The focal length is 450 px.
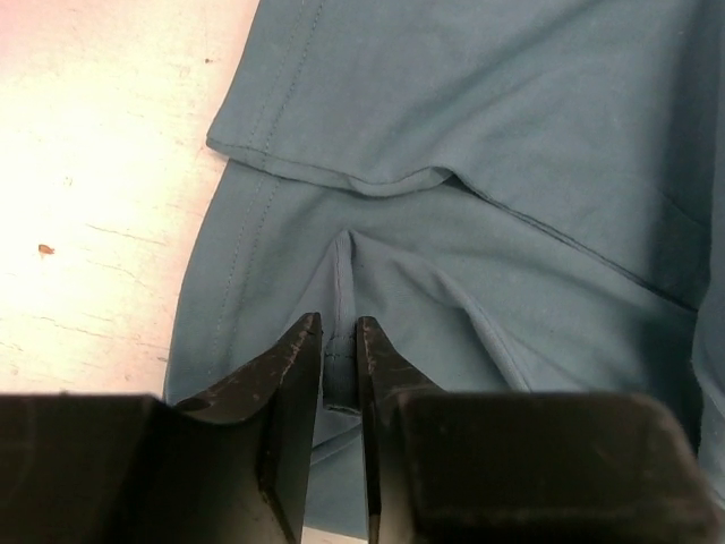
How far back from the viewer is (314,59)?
6.35 inches

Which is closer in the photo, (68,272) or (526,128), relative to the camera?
(526,128)

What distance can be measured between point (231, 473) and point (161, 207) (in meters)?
0.15

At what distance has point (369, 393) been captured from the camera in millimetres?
86

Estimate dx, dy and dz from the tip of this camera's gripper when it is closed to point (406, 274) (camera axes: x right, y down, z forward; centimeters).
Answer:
(2.4, -1.7, 1.1)

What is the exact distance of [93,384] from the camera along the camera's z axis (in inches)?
7.26

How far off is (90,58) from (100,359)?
0.12 metres

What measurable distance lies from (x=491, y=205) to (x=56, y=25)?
18.3 cm

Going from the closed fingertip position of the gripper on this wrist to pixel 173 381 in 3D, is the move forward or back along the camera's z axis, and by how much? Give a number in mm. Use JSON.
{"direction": "forward", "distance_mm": 24}

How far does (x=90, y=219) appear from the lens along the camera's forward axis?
17.9 centimetres

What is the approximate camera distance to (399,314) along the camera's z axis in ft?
0.54

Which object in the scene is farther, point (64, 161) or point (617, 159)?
point (64, 161)

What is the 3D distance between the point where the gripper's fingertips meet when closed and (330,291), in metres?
0.02

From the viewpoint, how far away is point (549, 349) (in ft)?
0.53

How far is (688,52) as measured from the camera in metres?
0.15

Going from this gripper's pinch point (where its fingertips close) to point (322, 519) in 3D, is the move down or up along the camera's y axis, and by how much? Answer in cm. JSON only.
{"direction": "down", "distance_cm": 8.2}

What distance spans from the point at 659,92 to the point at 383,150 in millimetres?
99

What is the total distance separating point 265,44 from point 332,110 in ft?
0.12

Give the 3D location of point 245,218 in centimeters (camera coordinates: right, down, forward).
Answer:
(-4.0, -2.2, 16.6)

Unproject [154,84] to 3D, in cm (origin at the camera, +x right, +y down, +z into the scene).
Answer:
(-7.8, -7.5, 17.3)

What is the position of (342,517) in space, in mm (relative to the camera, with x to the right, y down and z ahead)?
(-5, 97, 177)

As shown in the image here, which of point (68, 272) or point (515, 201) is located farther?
point (68, 272)

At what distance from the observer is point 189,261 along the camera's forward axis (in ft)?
0.56

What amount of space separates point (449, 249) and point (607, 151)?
66 millimetres

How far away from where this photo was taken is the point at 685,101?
152 millimetres
